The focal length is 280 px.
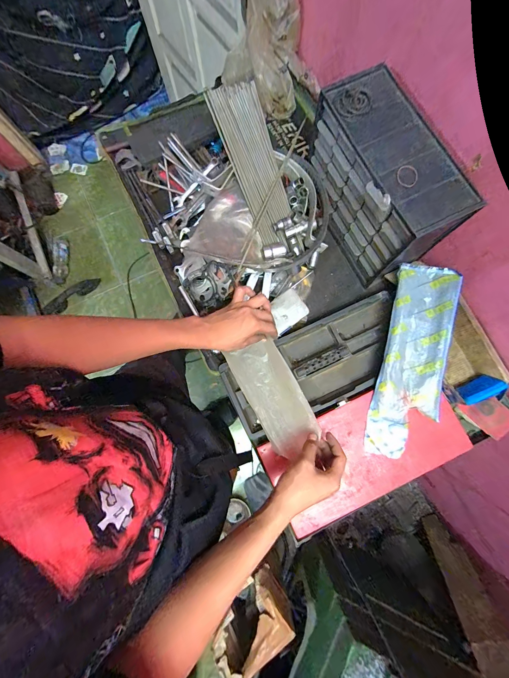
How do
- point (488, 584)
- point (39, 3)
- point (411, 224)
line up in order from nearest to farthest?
1. point (411, 224)
2. point (488, 584)
3. point (39, 3)

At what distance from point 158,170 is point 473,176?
23.97 inches

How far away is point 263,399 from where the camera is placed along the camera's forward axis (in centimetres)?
52.3

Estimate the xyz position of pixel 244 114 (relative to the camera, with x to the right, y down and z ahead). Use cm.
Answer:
(-1.9, -44.1, 54.5)

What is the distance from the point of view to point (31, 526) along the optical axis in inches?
7.62

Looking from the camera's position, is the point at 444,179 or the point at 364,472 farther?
the point at 364,472

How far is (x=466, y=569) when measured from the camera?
3.202ft

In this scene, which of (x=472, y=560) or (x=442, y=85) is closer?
(x=442, y=85)

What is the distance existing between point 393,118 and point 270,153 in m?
0.23

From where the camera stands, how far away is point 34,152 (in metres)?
1.40

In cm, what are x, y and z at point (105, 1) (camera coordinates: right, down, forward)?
(-61.4, -139.3, 114.9)

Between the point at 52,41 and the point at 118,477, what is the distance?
1.85 meters

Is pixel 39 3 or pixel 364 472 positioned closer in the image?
pixel 364 472

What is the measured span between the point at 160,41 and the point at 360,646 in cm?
206.5

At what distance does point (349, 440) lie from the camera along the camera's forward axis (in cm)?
53.6

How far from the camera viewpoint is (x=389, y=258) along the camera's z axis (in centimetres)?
48.7

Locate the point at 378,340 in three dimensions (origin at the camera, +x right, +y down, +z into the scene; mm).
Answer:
(260, 3, 582)

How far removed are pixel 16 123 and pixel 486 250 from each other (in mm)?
1967

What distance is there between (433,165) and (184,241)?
473 millimetres

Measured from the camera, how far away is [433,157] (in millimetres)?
432

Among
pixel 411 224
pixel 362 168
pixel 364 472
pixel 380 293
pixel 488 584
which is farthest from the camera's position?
pixel 488 584

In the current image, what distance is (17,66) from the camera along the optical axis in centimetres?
120.2

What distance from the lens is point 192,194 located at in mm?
609
